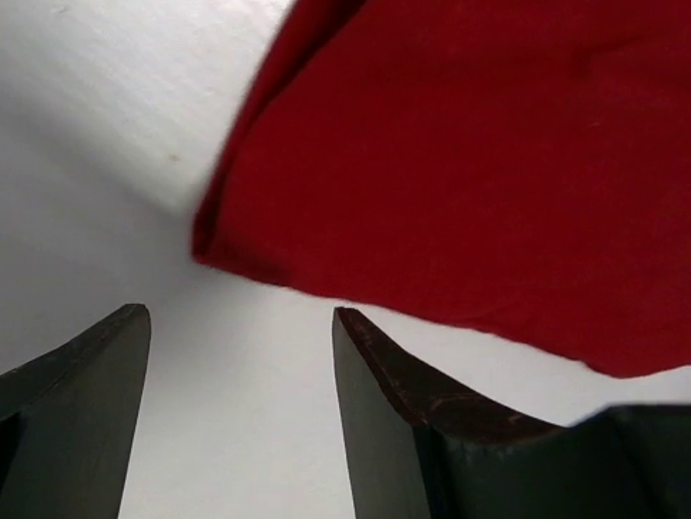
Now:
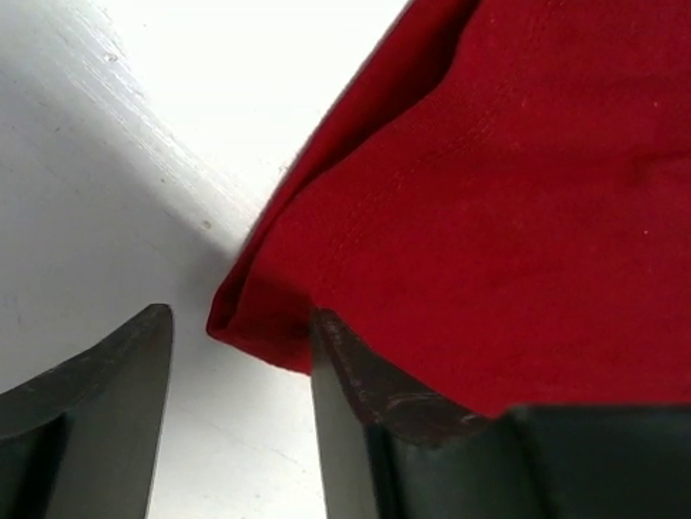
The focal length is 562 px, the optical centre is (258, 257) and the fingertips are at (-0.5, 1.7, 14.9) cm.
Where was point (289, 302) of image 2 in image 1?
[263, 224]
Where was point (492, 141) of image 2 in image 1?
[430, 49]
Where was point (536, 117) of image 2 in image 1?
[472, 21]
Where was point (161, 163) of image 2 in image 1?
[121, 105]
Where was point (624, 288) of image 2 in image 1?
[581, 181]
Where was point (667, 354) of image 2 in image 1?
[629, 241]
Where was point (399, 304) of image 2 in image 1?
[367, 215]
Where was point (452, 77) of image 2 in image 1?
out of view
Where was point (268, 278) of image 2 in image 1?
[240, 204]
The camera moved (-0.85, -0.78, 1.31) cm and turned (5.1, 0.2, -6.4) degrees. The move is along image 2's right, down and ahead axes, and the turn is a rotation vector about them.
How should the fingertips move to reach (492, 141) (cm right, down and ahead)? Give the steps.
In image 1: (430, 49)
Lens distortion: small
Without the rotation = (430, 49) rotated by (-5.1, -0.2, 6.4) degrees = (442, 124)
Shift in x = 442 - 492 = -50 px
Pixels from centre = 442 - 258 = 184 px
Depth = (focal length * move right - pixels from centre * move ahead) / shift = (562 * (-0.85) - 184 * 1.31) / (-50) = (-477.7 - 241.04) / (-50) = -718.74 / (-50) = 14.4 cm
Right of the camera = (x - centre x) * depth / focal length = (492 - 258) * 14.4 / 562 = 6.0 cm
Down from the camera = (y - centre y) * depth / focal length = (141 - 257) * 14.4 / 562 = -3.0 cm
Offset = (right, down, depth) - fingertips = (6.0, -3.0, 14.4) - (-0.5, 1.7, 14.9) = (6.5, -4.7, -0.5) cm
Between the fingers? no
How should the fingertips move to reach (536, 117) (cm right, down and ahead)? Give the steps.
In image 1: (472, 21)
Lens distortion: small
Without the rotation = (472, 21) rotated by (-5.1, -0.2, 6.4) degrees = (485, 102)
Shift in x = 485 - 536 = -51 px
Pixels from centre = 485 - 258 = 227 px
Depth = (focal length * move right - pixels from centre * move ahead) / shift = (562 * (-0.85) - 227 * 1.31) / (-51) = (-477.7 - 297.37) / (-51) = -775.07 / (-51) = 15.2 cm
Right of the camera = (x - centre x) * depth / focal length = (536 - 258) * 15.2 / 562 = 7.5 cm
Down from the camera = (y - centre y) * depth / focal length = (117 - 257) * 15.2 / 562 = -3.8 cm
Offset = (right, down, depth) - fingertips = (7.5, -3.8, 15.2) - (-0.5, 1.7, 14.9) = (8.0, -5.5, 0.3) cm
Between the fingers? no
